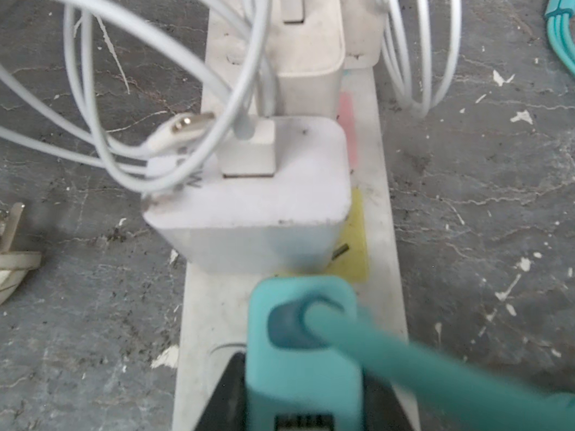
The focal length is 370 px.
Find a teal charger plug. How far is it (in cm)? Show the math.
Pixel: (303, 425)
Edges: (245, 382), (362, 382)
Size in the image = 362 - 245 = 117 px
Physical size: about 2.5 cm
Distance from the camera = focal length * physical size / size in the image = 370 * 2.5 / 117 = 7.9 cm
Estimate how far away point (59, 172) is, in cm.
18.1
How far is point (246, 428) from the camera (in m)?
0.075
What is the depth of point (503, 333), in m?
0.150
